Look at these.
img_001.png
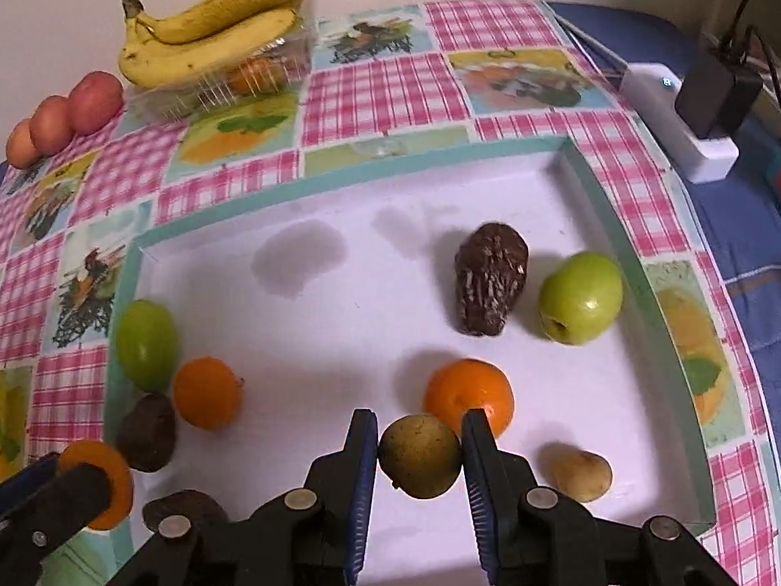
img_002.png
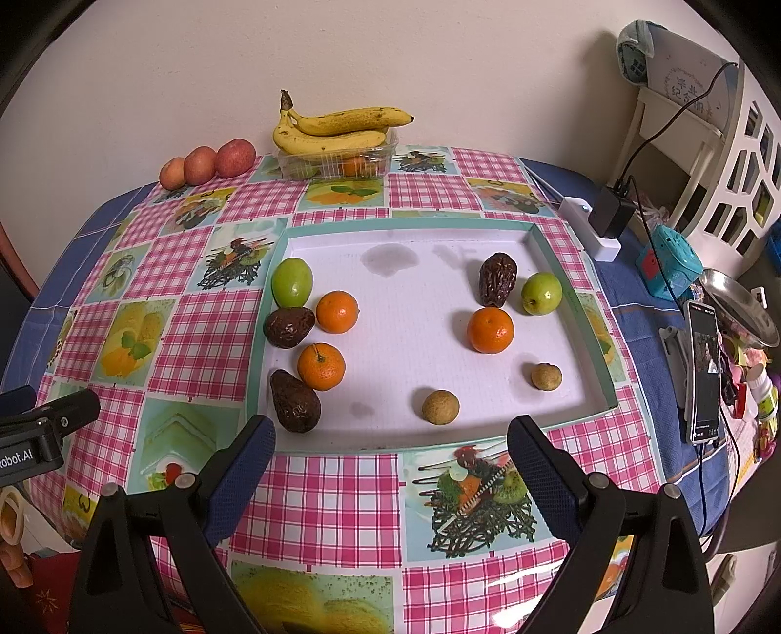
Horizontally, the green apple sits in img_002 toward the right.
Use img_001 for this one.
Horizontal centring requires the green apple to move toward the right.
